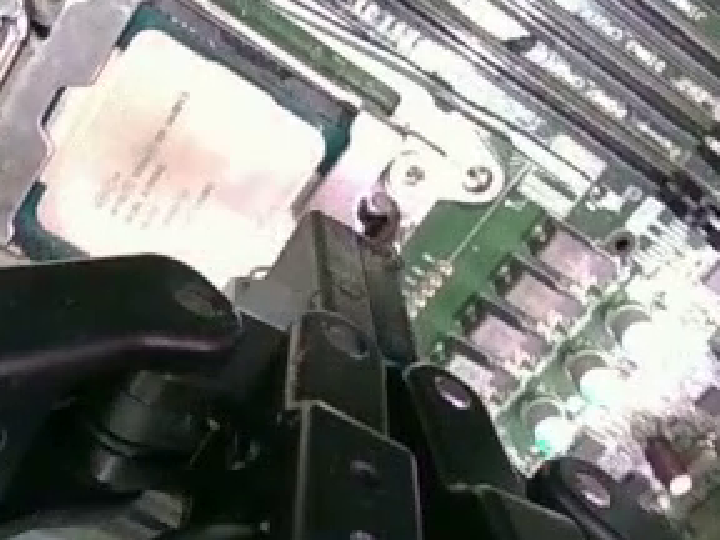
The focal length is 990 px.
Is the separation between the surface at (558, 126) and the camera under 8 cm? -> no
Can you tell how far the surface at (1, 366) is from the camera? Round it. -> 9 cm
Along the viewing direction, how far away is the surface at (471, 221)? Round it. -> 19 cm
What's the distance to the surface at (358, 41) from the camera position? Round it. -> 18 cm
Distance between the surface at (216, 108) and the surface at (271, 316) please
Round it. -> 5 cm
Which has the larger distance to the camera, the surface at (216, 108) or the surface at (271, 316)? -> the surface at (216, 108)
